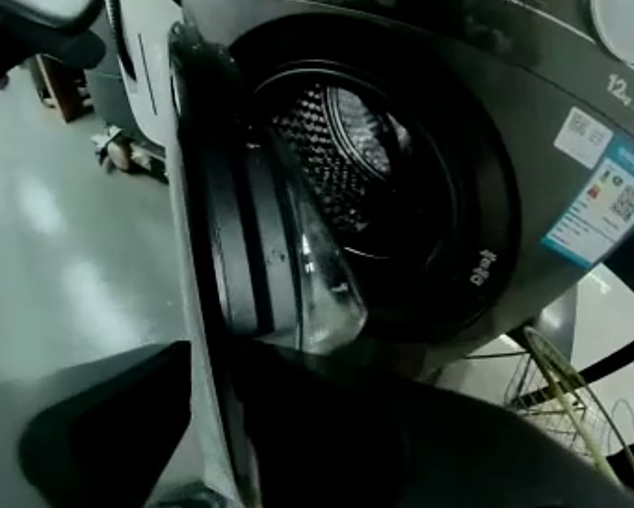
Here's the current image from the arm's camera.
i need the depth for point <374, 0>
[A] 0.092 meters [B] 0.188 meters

[B] 0.188 meters

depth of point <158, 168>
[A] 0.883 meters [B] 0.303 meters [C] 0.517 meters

[A] 0.883 meters

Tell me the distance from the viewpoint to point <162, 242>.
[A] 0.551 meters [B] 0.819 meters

[B] 0.819 meters

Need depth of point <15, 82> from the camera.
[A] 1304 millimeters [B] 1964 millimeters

[A] 1304 millimeters

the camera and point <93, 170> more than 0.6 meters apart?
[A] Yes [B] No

[A] Yes

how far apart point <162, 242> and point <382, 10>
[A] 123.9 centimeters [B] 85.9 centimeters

[B] 85.9 centimeters

